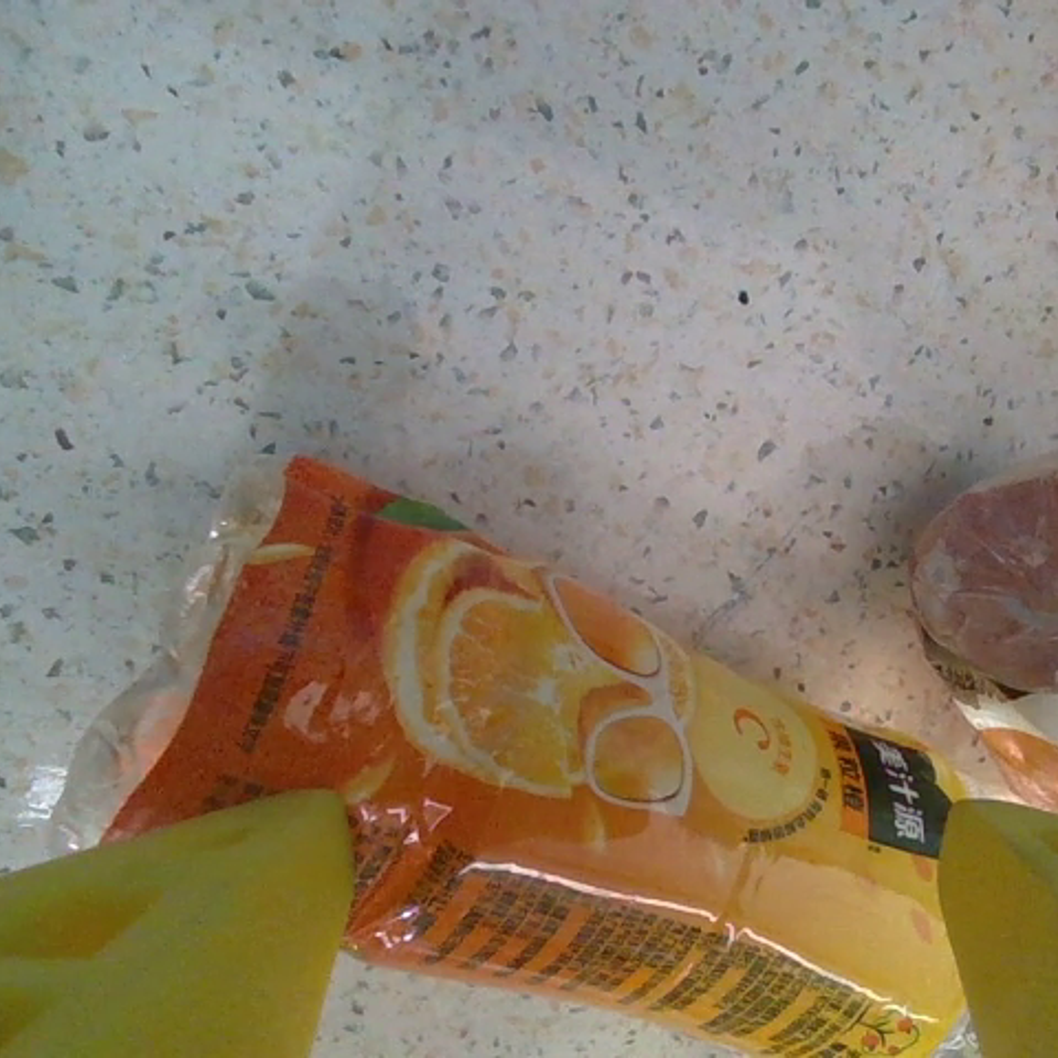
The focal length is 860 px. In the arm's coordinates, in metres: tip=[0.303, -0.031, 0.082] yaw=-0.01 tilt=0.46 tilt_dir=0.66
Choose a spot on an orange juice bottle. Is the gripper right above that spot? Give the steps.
Orange juice bottle: pixel (567, 772)
Where the gripper would land: (604, 787)
Gap right in the image ≈ -0.004 m
Gap up in the image ≈ 0.002 m
Image right, in the arm's axes = (cos(yaw), sin(yaw)) = (cos(-0.01), sin(-0.01)) = (1.000, -0.010)
Image up, in the arm's axes = (-sin(yaw), cos(yaw)) = (0.010, 1.000)
Move = gap right · image right + gap up · image up = -0.004 · (1.000, -0.010) + 0.002 · (0.010, 1.000) = (-0.004, 0.002) m
New position = tip + move = (0.303, -0.031) + (-0.004, 0.002) = (0.299, -0.029) m
Length of the move = √((-0.004)² + 0.002²) = 0.004 m
Lined up (within 0.02 m)? 0.004 < 0.02, so yes
